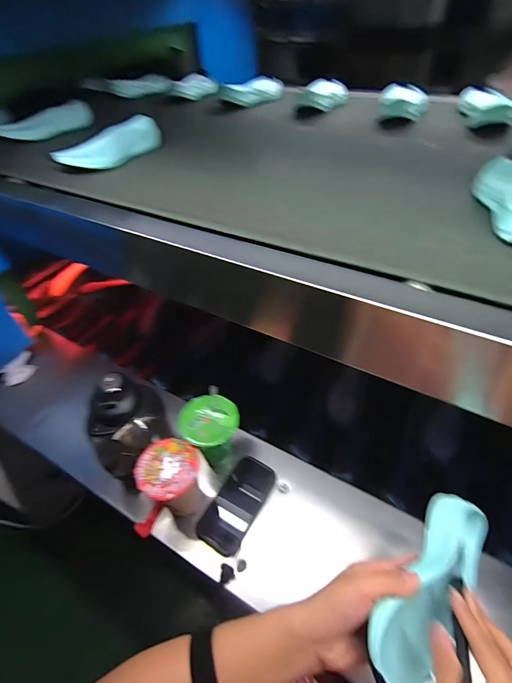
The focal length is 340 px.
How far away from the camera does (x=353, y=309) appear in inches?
23.39

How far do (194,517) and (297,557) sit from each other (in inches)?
7.24

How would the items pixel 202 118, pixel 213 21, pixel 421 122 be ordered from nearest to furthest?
pixel 421 122
pixel 202 118
pixel 213 21

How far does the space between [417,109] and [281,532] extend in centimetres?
86.0

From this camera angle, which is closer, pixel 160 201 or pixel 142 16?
pixel 160 201

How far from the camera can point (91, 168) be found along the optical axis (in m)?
0.584

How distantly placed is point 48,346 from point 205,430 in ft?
2.024

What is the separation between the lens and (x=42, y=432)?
732 mm

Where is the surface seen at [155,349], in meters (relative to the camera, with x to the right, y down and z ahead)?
(-0.280, 0.022, 0.947)

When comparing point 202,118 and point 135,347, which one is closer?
point 202,118

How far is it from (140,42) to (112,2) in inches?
4.03

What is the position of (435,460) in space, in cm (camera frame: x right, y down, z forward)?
(35.5, 23.6, 67.6)

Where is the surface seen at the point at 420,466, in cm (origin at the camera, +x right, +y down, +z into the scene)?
(32.9, 25.0, 68.4)

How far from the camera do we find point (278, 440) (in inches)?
28.73

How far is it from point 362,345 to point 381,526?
306mm

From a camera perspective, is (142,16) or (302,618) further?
(142,16)

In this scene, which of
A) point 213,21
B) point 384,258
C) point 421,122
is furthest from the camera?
point 213,21

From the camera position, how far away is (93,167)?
580 millimetres

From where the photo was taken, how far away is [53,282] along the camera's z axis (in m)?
1.183

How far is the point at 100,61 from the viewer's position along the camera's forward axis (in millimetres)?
922

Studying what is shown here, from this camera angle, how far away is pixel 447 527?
1.182 feet

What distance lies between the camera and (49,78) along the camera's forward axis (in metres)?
0.848

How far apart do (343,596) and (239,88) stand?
1.041m
